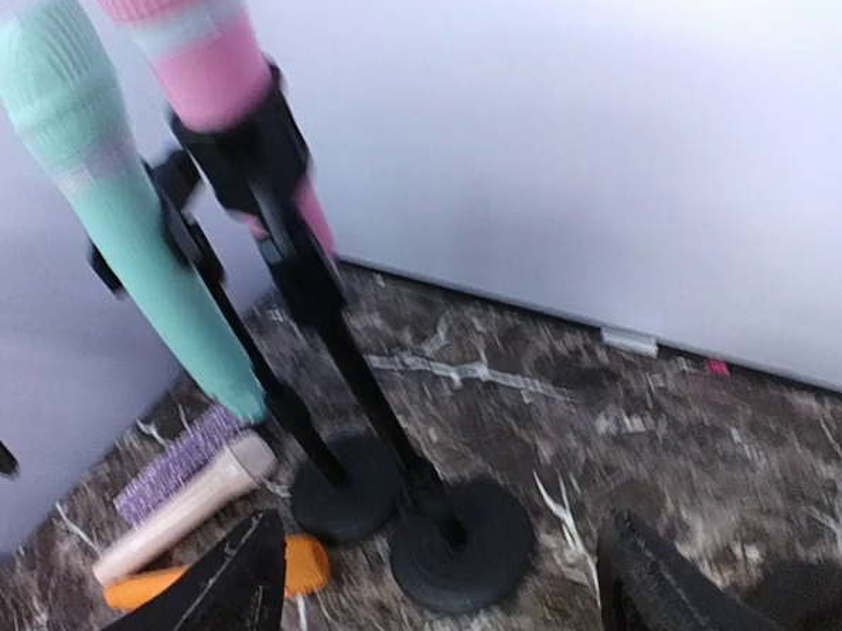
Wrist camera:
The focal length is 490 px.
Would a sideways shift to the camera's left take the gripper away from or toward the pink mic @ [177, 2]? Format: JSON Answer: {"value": "toward"}
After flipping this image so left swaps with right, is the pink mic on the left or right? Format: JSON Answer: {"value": "right"}
